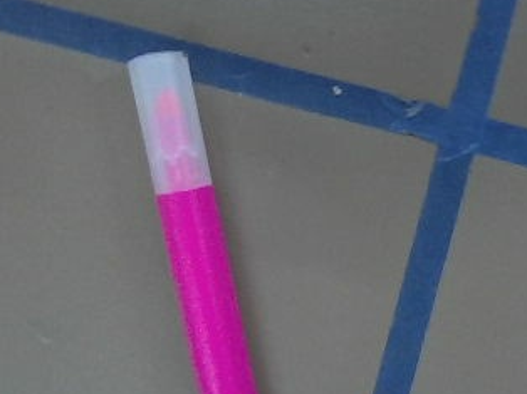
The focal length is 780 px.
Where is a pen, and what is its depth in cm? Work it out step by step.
Pixel: (166, 108)
Endpoints: (180, 306), (235, 294)
Size in the image = sqrt((235 - 180)**2 + (306 - 294)**2) = 56 px
True size ~ 1.5 cm
Depth = focal length * true size / size in the image = 780 * 1.5 / 56 = 20.9 cm
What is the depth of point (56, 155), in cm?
21.1
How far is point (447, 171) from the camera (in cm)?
21.0
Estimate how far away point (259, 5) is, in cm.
20.7
